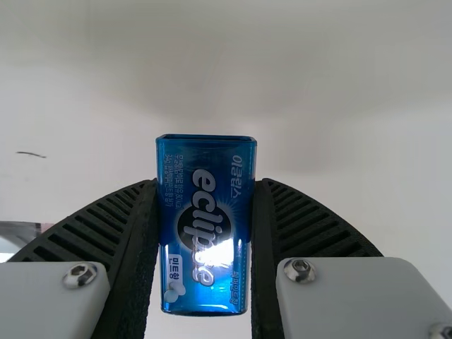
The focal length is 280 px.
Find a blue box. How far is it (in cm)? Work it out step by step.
Pixel: (205, 171)
Endpoints: (201, 315), (206, 136)
Apparent span = √((206 - 201)² + (315 - 136)²) = 179 px
Actual span ≈ 7.2 cm
Depth = focal length · actual span / apparent span = 280 · 7.2 / 179 = 11.3 cm
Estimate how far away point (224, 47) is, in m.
0.19
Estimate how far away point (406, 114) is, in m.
0.19
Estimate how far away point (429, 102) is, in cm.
18.5
